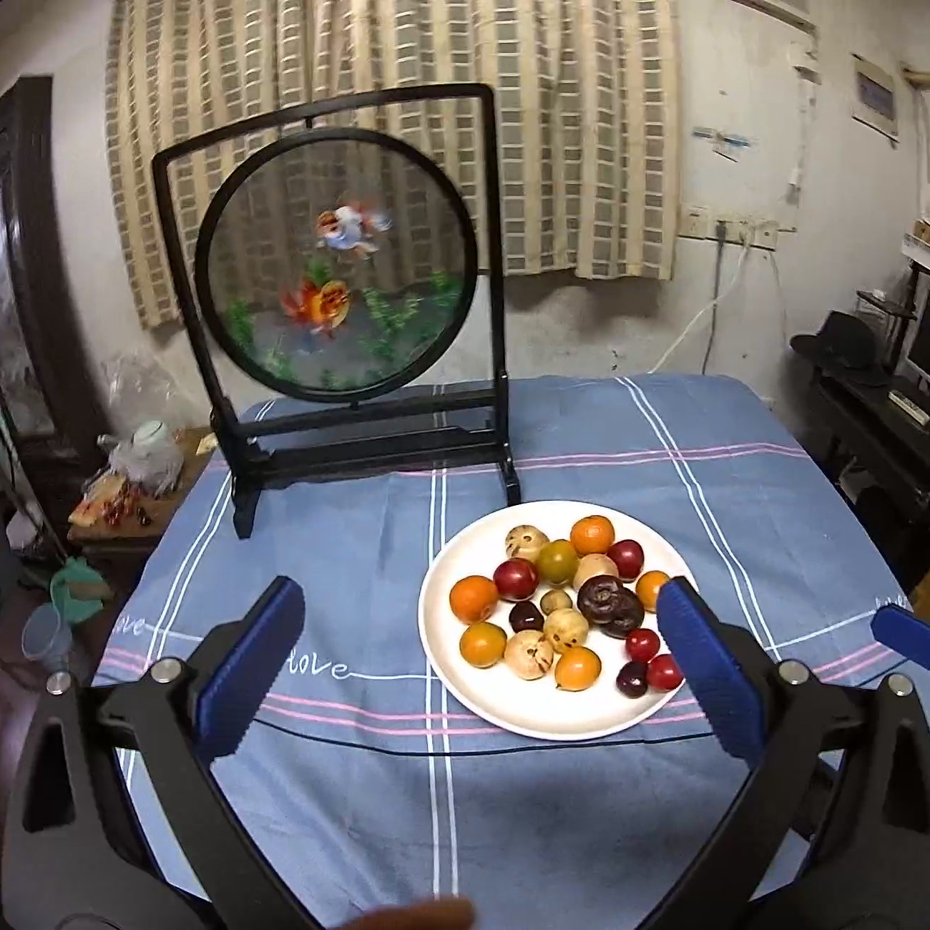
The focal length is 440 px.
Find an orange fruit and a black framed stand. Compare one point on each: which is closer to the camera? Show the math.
Orange fruit: pixel (472, 595), depth ~ 36.0 cm
Black framed stand: pixel (444, 443), depth ~ 53.8 cm
Depths: 36.0 < 53.8
Closer to the camera: orange fruit
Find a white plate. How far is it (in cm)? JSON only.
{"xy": [532, 708], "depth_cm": 30.9}
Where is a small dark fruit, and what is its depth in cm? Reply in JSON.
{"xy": [631, 679], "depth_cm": 30.0}
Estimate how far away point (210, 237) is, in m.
0.347
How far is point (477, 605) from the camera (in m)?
0.358
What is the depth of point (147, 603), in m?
0.371
